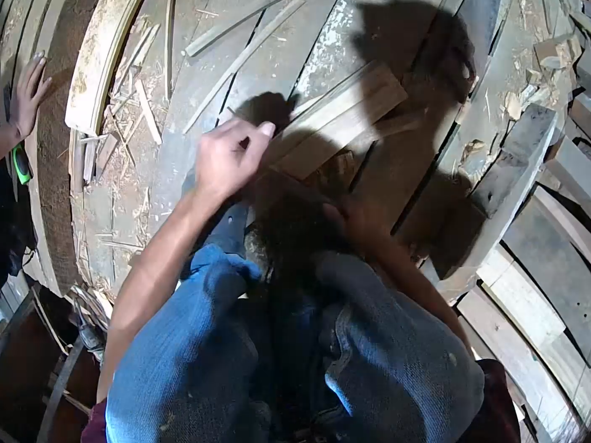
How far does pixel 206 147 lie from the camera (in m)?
0.29

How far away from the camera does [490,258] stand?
0.56 m

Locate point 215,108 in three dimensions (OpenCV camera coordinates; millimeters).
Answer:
(-146, -203, 422)

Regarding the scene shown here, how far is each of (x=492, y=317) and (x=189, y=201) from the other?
0.82 meters

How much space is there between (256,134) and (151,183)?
0.33 meters

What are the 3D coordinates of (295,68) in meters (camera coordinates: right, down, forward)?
(-0.002, -0.265, 0.394)

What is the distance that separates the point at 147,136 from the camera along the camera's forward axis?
1.458 ft

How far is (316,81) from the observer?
405 mm

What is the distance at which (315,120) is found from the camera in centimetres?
39.0

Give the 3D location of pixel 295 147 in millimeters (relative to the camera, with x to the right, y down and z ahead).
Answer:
(0, -121, 413)

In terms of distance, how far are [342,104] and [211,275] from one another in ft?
1.04

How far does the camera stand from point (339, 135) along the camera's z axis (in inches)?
15.89

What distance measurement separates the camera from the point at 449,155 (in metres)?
0.47

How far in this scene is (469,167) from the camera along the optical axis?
1.515 feet

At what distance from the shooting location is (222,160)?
0.29 m
